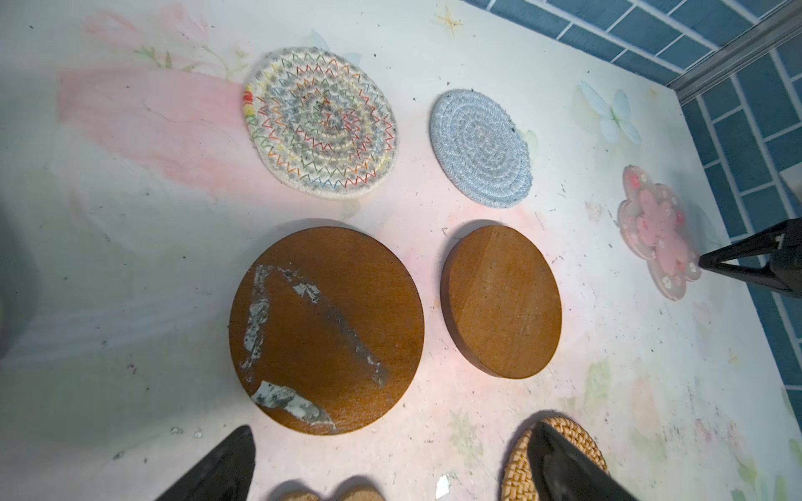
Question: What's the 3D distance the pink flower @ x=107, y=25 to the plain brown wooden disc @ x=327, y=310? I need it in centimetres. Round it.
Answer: approx. 19 centimetres

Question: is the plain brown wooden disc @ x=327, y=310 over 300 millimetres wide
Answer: no

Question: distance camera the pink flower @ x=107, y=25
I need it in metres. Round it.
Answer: approx. 0.16 metres

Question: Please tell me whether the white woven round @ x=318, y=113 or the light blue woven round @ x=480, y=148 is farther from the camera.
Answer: the light blue woven round

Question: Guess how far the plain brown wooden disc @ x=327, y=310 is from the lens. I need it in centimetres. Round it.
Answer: approx. 16 centimetres

